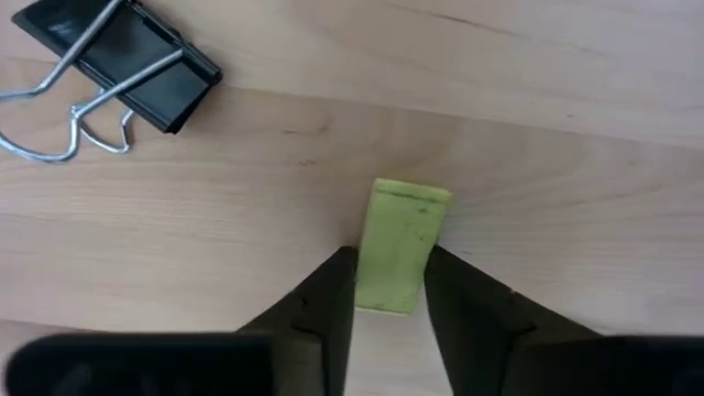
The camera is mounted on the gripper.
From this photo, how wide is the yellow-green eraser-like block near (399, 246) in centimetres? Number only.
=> 1.8
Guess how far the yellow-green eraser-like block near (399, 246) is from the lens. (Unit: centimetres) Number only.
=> 9.4
